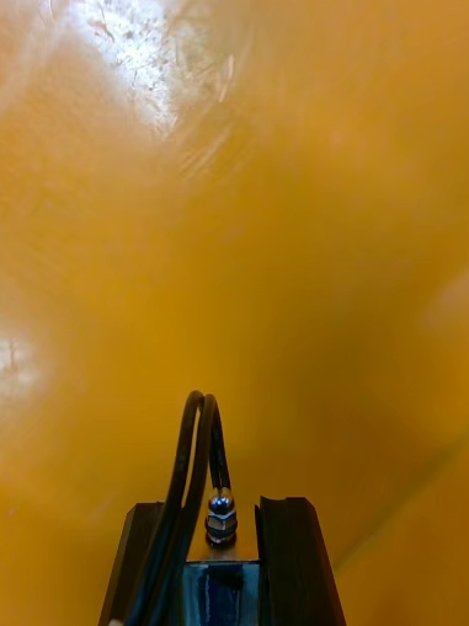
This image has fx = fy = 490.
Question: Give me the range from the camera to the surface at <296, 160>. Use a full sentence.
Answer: Relative to the camera, the surface at <296, 160> sits at a depth of 0.115m.

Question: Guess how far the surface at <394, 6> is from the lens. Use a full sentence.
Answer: The estimated depth of the surface at <394, 6> from the camera is 0.104m.

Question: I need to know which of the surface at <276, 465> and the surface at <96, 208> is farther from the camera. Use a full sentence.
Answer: Comparing the surface at <96, 208> and the surface at <276, 465>, the more distant object is the surface at <276, 465>.

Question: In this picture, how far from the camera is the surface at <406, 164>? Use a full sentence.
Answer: The estimated depth of the surface at <406, 164> from the camera is 0.117m.

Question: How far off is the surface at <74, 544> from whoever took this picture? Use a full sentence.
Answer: The z-distance from the camera to the surface at <74, 544> is 0.152m.

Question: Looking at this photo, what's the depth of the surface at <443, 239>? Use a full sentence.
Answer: The estimated depth of the surface at <443, 239> from the camera is 0.124m.

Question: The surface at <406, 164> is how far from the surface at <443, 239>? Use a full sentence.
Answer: distance from the surface at <443, 239> to the surface at <406, 164> is roughly 0.022m

